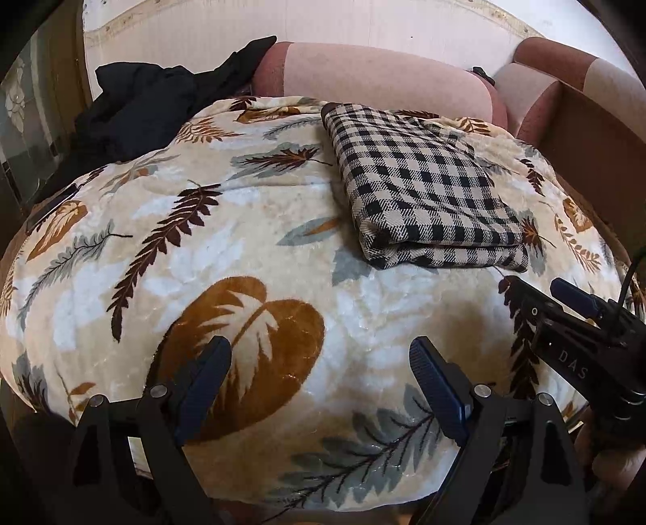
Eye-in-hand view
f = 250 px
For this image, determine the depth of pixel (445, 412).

71 millimeters

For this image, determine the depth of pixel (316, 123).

456 millimeters

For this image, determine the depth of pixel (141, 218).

236 millimeters

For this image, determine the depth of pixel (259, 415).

135 millimeters

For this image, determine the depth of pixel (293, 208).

265 millimeters

